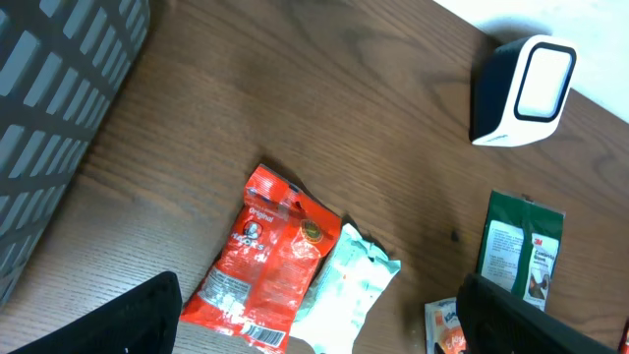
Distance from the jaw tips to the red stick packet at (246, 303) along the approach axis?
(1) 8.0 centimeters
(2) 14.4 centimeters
2
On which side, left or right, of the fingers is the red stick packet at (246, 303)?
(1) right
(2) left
2
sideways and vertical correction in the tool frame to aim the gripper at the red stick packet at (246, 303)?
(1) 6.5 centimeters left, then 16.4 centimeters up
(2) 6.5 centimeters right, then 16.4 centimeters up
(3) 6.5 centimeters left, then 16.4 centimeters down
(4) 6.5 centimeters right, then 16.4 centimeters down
3
